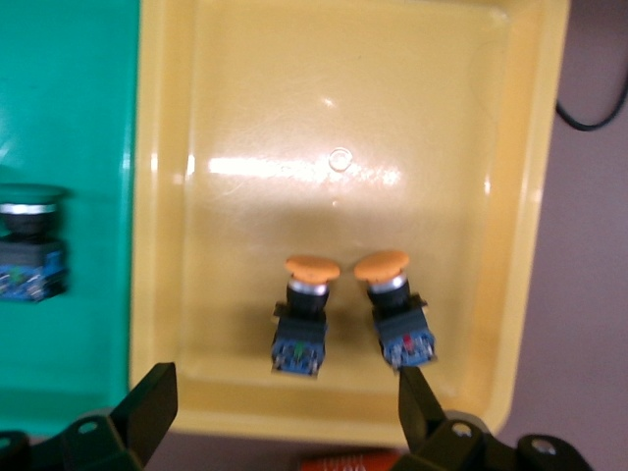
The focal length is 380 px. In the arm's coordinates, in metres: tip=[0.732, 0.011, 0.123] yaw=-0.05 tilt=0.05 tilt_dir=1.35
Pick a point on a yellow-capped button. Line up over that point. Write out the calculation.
Yellow-capped button: at (380, 267)
Going straight down, the gripper lands at: (298, 315)
Offset right in the image ≈ 0.055 m
Offset up in the image ≈ 0.032 m
Image right, in the arm's axes = (cos(yaw), sin(yaw)) = (cos(-0.05), sin(-0.05)) = (0.999, -0.050)
Image up, in the arm's axes = (-sin(yaw), cos(yaw)) = (0.050, 0.999)
Move = offset right × image right + offset up × image up = 0.055 × (0.999, -0.050) + 0.032 × (0.050, 0.999) = (0.057, 0.029) m
Goal = tip + move = (0.732, 0.011) + (0.057, 0.029) = (0.789, 0.040) m
Distance to move = √(0.057² + 0.029²) = 0.064 m
Lined up to begin with (within 0.02 m)? 0.064 ≥ 0.02, so no
